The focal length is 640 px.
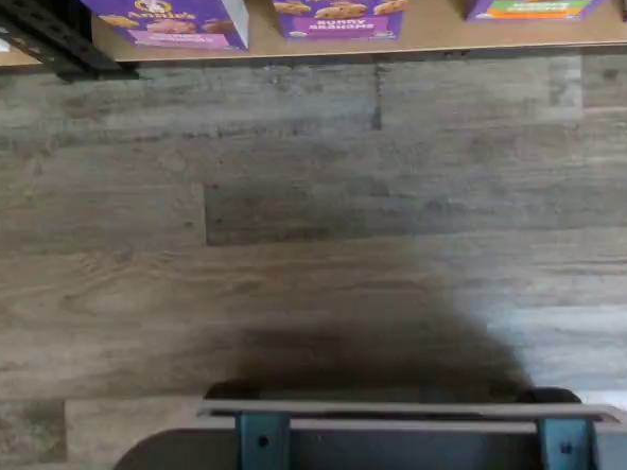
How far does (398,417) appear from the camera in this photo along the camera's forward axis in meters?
0.567

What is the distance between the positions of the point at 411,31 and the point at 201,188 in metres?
0.336

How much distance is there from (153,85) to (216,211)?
18.9 centimetres

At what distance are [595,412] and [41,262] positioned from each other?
0.697 m

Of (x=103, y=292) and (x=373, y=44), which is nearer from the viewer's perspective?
(x=373, y=44)

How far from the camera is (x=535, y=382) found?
32.59 inches

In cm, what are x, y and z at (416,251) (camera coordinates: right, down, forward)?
(13.6, 2.2, 84.0)

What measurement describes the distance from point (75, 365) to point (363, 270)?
1.330 feet

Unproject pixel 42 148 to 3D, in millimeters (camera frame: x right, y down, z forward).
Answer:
(-363, -117, 875)

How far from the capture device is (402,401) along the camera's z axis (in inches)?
32.92

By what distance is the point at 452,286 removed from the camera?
2.744 ft

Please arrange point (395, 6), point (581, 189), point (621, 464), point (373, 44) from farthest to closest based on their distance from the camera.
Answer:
point (581, 189) > point (373, 44) > point (395, 6) > point (621, 464)

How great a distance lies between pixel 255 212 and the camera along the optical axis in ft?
2.805

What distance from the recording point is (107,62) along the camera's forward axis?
2.609ft

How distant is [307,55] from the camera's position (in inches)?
31.15

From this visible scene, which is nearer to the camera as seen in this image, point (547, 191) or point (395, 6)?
point (395, 6)

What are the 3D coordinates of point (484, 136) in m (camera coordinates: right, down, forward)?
(0.225, -0.130, 0.840)

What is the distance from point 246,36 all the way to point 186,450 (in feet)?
1.563

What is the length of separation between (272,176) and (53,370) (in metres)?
0.391

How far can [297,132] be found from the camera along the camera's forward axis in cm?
85.4

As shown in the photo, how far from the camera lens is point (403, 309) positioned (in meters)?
0.839

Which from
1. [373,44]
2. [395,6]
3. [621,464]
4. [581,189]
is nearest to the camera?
[621,464]

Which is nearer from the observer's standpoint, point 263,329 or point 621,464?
point 621,464
